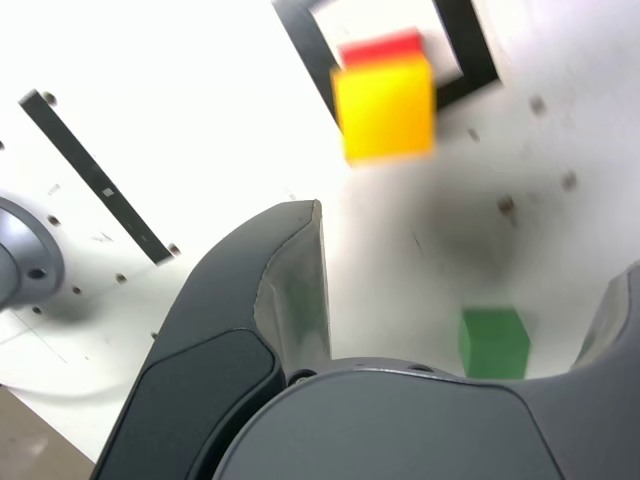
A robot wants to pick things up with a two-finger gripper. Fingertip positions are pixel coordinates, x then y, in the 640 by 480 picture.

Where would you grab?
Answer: [[322, 113], [449, 93]]

